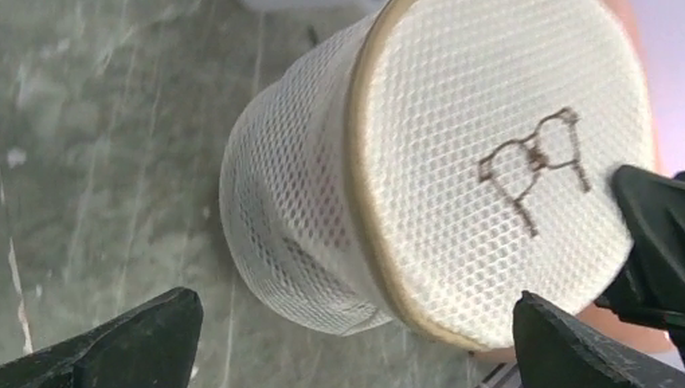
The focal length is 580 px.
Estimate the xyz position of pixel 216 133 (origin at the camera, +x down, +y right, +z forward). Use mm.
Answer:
(-38, -79, 378)

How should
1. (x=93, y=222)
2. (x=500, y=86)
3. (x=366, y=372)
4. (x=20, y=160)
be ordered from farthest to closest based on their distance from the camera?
(x=366, y=372) → (x=93, y=222) → (x=20, y=160) → (x=500, y=86)

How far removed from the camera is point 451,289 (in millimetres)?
208

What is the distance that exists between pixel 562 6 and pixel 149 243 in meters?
0.235

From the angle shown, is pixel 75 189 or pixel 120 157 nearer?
pixel 75 189

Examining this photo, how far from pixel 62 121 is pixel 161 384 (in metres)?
0.207

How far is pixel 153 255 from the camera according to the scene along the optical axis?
31.9 centimetres

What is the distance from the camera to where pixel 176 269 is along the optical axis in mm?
330

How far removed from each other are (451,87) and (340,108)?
4.3 centimetres

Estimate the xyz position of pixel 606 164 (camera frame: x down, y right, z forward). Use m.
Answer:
(-0.013, 0.116, 0.248)

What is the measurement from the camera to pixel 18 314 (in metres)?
0.255

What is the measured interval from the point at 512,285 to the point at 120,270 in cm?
19.6

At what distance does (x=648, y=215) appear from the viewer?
10.05 inches

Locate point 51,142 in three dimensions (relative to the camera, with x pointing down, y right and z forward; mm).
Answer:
(-24, -137, 285)

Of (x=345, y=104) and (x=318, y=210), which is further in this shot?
(x=318, y=210)

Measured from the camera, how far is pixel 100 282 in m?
0.290

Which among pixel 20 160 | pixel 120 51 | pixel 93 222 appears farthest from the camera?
pixel 120 51

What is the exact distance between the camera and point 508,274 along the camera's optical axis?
219 mm

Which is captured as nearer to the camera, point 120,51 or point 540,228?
point 540,228

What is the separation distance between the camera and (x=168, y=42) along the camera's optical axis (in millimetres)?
360

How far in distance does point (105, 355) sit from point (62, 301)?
0.195 m

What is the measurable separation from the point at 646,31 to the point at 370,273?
65.1cm

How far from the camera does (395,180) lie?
20.4 cm
